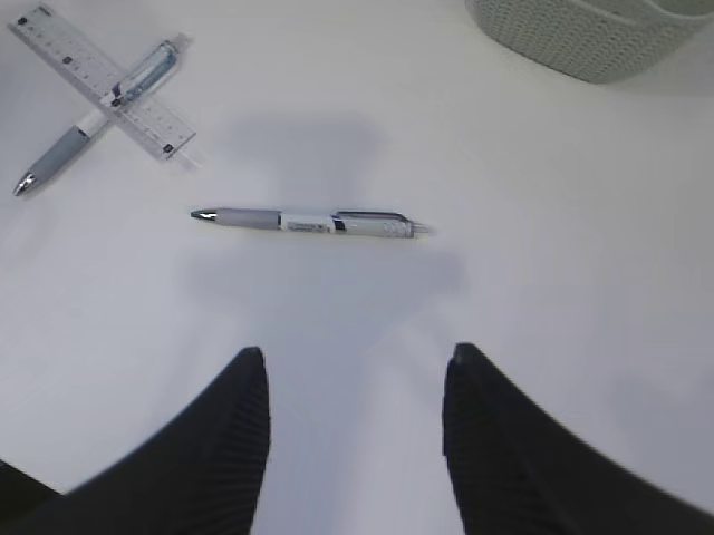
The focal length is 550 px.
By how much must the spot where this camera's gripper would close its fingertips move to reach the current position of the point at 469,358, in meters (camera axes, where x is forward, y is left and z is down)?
(-0.013, -0.023, -0.003)

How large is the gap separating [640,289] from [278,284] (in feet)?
0.750

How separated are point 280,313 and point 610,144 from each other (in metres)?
0.250

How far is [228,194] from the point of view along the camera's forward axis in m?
0.351

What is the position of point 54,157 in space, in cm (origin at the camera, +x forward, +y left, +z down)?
(34.2, 18.9, -5.5)

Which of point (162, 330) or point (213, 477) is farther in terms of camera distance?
point (162, 330)

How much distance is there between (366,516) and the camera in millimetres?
306

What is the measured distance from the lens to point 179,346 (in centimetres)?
32.5

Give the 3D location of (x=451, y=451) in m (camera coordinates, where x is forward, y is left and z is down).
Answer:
(0.113, -0.019, 0.042)

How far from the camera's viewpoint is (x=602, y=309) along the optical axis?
0.344m

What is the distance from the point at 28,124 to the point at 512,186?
12.48 inches

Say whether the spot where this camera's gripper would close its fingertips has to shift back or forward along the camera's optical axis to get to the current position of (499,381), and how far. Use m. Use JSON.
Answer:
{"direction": "back", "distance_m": 0.023}

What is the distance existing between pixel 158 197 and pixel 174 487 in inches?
11.98

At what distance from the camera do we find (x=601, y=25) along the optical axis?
1.063 ft

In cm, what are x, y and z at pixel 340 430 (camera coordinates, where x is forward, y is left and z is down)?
(31.8, 1.1, 10.7)

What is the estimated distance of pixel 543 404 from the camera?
0.327m

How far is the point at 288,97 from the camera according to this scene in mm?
372

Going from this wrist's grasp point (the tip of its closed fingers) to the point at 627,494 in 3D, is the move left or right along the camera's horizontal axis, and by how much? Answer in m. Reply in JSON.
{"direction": "right", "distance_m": 0.034}

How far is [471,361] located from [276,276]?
0.243 meters

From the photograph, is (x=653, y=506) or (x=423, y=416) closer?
(x=653, y=506)

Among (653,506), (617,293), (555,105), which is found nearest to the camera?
(653,506)

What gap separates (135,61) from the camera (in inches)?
14.68

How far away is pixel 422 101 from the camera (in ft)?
1.238

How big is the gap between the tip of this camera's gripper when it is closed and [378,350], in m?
0.213

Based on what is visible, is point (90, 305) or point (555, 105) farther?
point (555, 105)

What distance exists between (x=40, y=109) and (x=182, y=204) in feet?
0.373

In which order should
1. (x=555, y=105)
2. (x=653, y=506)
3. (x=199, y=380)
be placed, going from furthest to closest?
(x=555, y=105)
(x=199, y=380)
(x=653, y=506)
